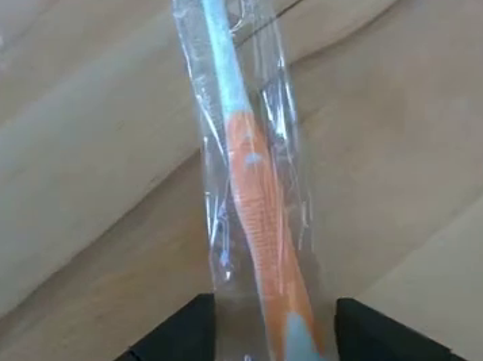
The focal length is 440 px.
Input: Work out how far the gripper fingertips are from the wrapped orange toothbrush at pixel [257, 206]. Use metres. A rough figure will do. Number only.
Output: 0.03
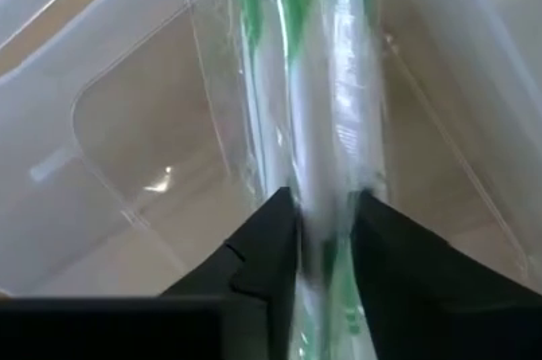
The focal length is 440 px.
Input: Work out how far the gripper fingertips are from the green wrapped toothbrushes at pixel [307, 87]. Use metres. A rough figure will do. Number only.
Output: 0.03
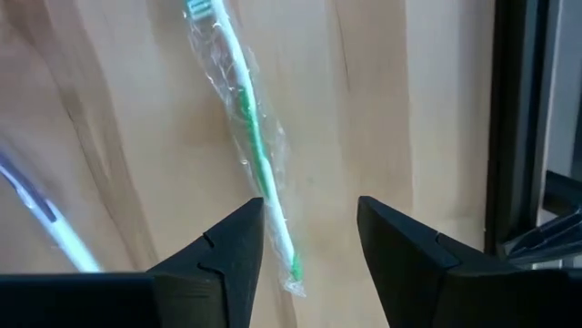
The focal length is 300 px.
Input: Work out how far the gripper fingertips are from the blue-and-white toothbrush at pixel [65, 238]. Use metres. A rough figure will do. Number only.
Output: 0.14
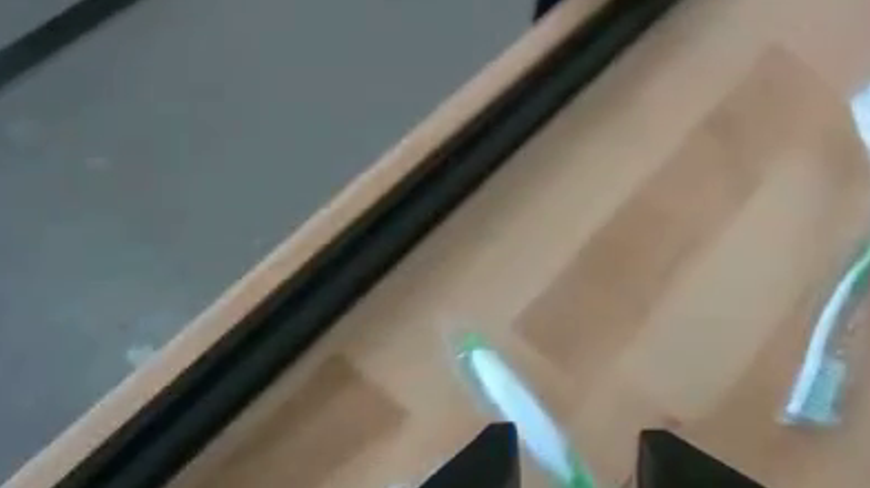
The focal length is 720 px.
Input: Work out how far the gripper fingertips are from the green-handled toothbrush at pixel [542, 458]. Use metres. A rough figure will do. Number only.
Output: 0.16
